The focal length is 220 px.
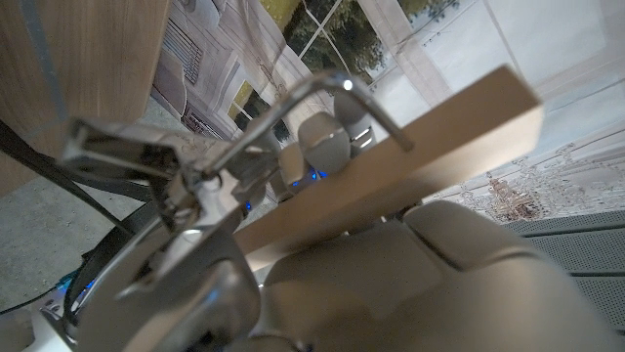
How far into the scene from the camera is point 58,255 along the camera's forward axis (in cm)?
61.0

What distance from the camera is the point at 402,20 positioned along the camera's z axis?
0.31 metres

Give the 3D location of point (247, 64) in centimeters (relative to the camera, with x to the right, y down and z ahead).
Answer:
(-15.3, -27.4, 55.2)

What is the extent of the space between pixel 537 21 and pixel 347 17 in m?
0.24

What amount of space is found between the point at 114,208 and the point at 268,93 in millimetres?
614

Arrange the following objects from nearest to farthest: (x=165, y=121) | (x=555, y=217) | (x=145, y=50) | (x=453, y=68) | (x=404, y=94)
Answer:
(x=453, y=68)
(x=404, y=94)
(x=555, y=217)
(x=145, y=50)
(x=165, y=121)

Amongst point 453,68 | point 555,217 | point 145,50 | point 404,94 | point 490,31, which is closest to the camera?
point 490,31

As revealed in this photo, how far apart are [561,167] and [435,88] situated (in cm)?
27.6

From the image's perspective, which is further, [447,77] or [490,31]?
[447,77]

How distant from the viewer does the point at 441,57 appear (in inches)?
12.68

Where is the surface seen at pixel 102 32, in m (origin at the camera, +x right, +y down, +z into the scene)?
(-0.395, -0.263, 0.418)

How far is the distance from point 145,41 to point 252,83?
0.26 metres

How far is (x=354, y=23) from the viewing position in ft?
1.15

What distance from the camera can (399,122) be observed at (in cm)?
41.7

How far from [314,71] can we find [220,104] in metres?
0.37

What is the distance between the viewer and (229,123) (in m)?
0.72

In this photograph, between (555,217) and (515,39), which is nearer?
(515,39)

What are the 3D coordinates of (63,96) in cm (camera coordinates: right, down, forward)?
(-52.2, -16.7, 46.6)

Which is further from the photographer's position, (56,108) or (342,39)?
(56,108)

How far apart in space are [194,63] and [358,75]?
19.02 inches

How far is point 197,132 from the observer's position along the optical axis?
79.5 centimetres

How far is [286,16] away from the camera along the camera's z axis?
41.2 centimetres

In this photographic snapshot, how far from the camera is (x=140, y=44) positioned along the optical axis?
523 millimetres
